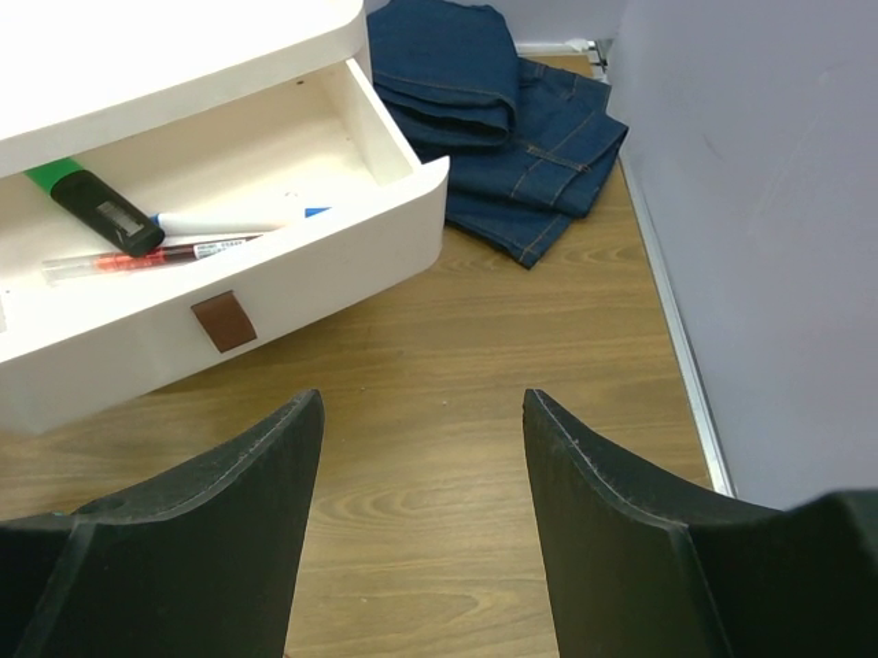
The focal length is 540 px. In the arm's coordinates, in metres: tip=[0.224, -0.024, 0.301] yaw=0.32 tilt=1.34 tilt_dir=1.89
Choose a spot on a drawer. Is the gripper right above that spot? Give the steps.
Drawer: at (89, 343)
Spot straight below the gripper: (427, 532)
Offset right in the picture ≈ -0.150 m
Offset up in the picture ≈ 0.054 m
Picture right, in the arm's axes = (cos(yaw), sin(yaw)) = (cos(0.32), sin(0.32)) = (0.949, 0.315)
Picture up, in the arm's axes = (-sin(yaw), cos(yaw)) = (-0.315, 0.949)
Move = offset right * picture right + offset up * picture up = -0.150 * (0.949, 0.315) + 0.054 * (-0.315, 0.949) = (-0.159, 0.004) m
Target = tip + move = (0.224, -0.024) + (-0.159, 0.004) = (0.065, -0.020) m
Distance to move = sqrt((-0.159)^2 + 0.004^2) = 0.159 m
Lined up (within 0.02 m)? 0.159 >= 0.02, so no
